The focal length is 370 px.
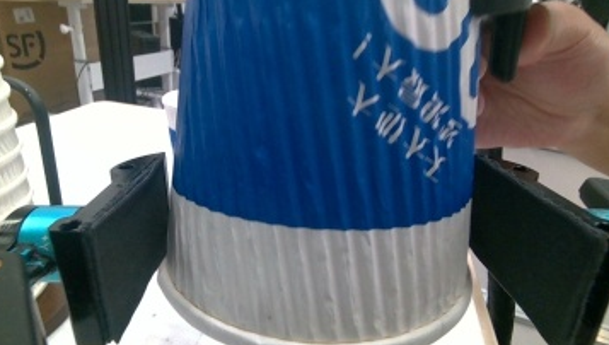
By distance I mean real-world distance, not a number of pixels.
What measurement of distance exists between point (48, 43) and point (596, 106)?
2.670 metres

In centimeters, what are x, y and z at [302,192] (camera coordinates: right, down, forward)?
(0.0, 0.3, 6.6)

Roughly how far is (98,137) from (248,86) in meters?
0.468

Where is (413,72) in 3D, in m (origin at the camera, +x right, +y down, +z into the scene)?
(0.018, -0.017, 0.063)

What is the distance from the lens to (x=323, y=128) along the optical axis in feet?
0.208

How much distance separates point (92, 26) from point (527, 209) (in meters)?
2.358

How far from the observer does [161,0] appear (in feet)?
8.550

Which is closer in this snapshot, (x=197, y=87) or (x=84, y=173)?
(x=197, y=87)

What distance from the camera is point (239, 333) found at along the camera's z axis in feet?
0.234

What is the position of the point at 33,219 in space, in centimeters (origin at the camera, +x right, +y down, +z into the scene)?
(-5.7, 1.0, 7.5)

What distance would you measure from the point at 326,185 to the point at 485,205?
0.048 metres

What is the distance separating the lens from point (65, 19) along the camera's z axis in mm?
2149

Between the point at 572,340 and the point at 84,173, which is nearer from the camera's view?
the point at 572,340

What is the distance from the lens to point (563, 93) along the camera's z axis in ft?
0.580

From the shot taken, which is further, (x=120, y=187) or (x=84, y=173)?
(x=84, y=173)

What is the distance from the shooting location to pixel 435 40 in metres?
0.063

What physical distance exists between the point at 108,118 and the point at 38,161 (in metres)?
0.153

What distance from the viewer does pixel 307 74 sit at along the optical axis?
0.201ft

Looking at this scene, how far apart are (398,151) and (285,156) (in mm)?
20

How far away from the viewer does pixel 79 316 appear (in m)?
0.064

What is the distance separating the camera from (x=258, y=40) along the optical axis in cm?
6.1
